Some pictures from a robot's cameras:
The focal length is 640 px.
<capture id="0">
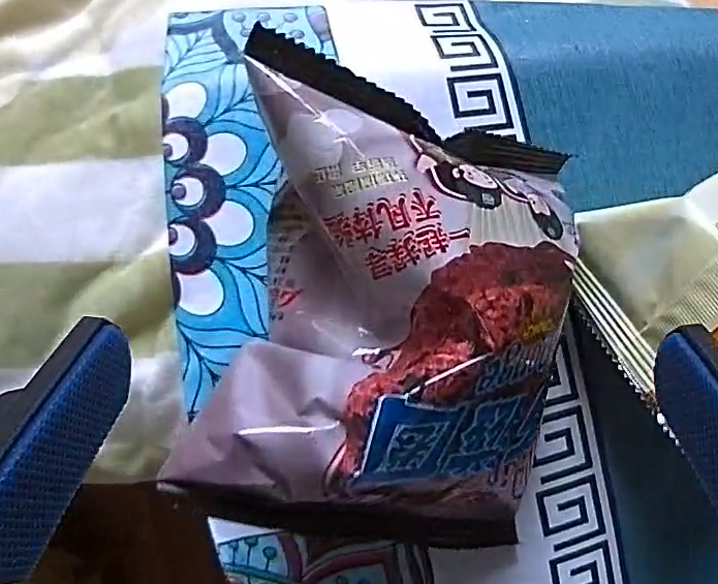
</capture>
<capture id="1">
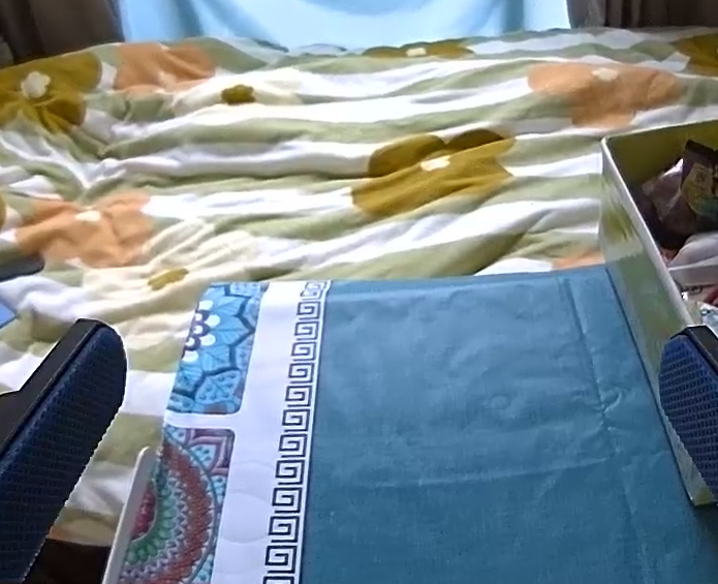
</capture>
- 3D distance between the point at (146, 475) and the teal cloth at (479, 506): 9.9 inches.
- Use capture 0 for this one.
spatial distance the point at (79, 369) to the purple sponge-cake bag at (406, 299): 2.6 inches.
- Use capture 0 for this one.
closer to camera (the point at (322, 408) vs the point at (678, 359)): The point at (678, 359).
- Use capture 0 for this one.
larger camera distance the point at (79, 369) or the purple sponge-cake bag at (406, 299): The purple sponge-cake bag at (406, 299).
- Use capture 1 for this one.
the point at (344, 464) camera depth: 18.8 inches.
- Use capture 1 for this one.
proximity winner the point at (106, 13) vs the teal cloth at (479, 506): The teal cloth at (479, 506).
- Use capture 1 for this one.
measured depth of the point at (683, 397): 4.2 inches.
